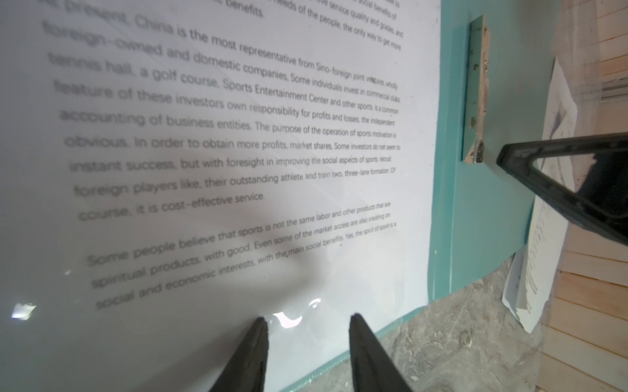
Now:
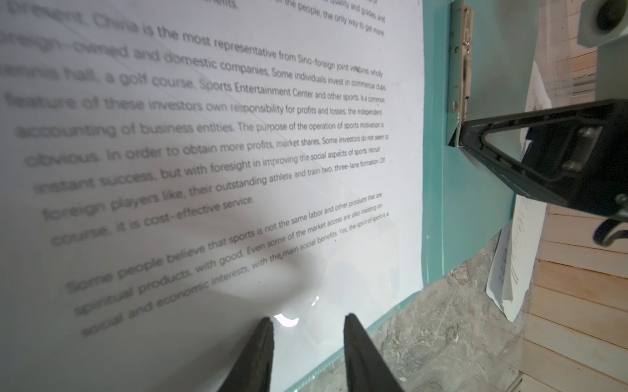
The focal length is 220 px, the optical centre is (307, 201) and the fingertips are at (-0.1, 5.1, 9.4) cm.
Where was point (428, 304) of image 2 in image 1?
[442, 305]
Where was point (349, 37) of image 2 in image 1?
[366, 50]
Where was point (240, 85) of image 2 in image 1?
[260, 87]
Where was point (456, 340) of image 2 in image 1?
[469, 345]
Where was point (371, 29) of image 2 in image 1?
[389, 43]
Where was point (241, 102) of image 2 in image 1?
[260, 103]
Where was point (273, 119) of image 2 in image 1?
[289, 121]
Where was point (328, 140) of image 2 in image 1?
[340, 146]
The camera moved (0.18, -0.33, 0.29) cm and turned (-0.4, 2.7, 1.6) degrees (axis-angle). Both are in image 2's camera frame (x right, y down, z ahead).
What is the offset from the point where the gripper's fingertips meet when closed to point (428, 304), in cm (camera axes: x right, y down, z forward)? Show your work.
Same point in image 1: (442, 305)
Lens distortion: small
With the camera's turn undone = (442, 305) rotated by (0.4, -2.7, -1.6) degrees = (430, 297)
Disparity in y = 297 - 304 = -7 px, too small to triangulate
Depth by eye: about 19.5 cm
Right of the camera: about 10.8 cm
Down from the camera: about 8.6 cm
Offset = (right, down, depth) - fingertips = (10.8, 8.6, 19.5) - (-0.1, 5.1, 9.4) = (10.9, 3.5, 10.1) cm
Between the fingers? no
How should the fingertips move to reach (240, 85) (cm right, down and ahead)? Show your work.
Same point in image 1: (260, 87)
Lens distortion: small
With the camera's turn undone = (260, 87) rotated by (0.4, -2.7, -1.6) degrees = (246, 85)
Disparity in x = 246 - 240 = 6 px, too small to triangulate
Depth by eye: about 7.8 cm
Right of the camera: about -2.4 cm
Down from the camera: about -3.9 cm
Offset = (right, down, depth) - fingertips = (-2.4, -3.9, 7.8) - (-0.1, 5.1, 9.4) = (-2.3, -9.0, -1.6) cm
Between the fingers? no
